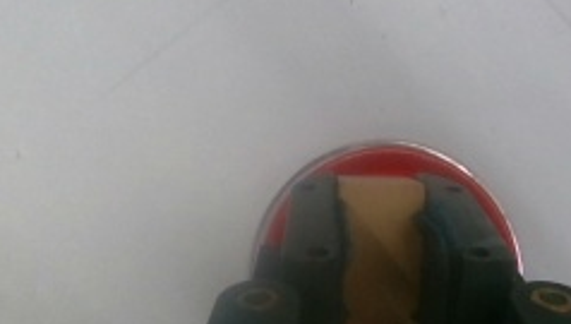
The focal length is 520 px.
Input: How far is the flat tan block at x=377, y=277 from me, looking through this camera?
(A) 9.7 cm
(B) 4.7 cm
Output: A
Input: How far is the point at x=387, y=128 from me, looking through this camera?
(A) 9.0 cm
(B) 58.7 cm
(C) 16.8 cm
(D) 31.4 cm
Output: C
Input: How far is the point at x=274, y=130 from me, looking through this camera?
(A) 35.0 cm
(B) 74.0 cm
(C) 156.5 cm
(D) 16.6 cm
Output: D
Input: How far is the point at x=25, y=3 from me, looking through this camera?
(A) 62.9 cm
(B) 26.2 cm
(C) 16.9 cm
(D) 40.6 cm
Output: C
